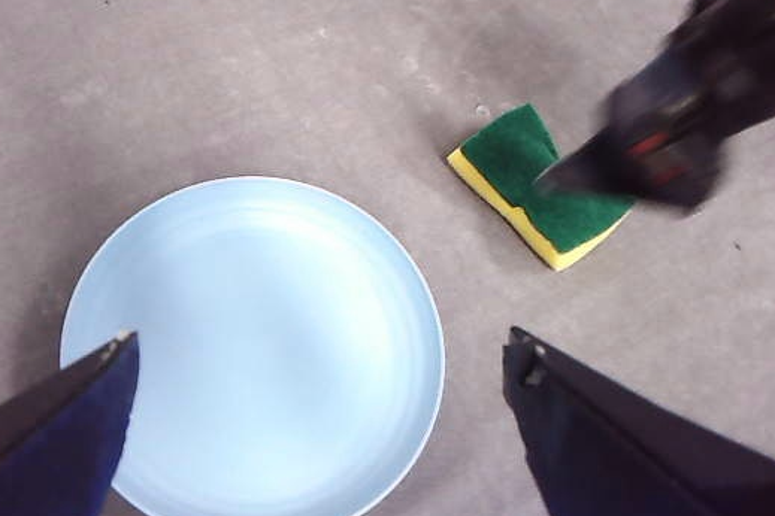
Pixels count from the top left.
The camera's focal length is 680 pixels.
Q: does the gripper need to shift left to line up with the plate near (282, 312)
a: Yes
b: No
A: a
Q: Estimate the camera's range to the plate near (282, 312).
a: 39cm
b: 64cm
c: 104cm
A: a
Q: Tell me whether the sponge near (498, 161) is left or right of the end effector.
a: left
b: right
A: b
Q: What is the projected distance from the fingertips to the sponge near (498, 161) along the approach direction?
a: 31cm
b: 17cm
c: 95cm
d: 54cm
A: a
